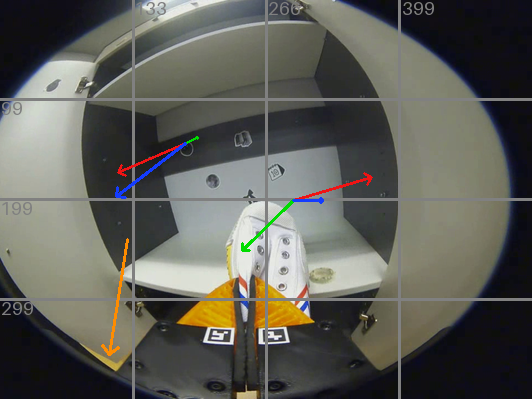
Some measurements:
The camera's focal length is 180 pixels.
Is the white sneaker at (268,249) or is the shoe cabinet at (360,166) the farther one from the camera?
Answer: the shoe cabinet
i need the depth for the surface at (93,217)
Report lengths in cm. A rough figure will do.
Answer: 21 cm
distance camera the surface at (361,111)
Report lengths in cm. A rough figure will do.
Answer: 22 cm
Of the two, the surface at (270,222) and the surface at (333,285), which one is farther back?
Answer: the surface at (333,285)
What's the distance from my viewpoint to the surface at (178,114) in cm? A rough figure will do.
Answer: 42 cm
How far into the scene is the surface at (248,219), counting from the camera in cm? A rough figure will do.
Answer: 17 cm
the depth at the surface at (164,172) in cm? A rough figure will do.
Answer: 47 cm
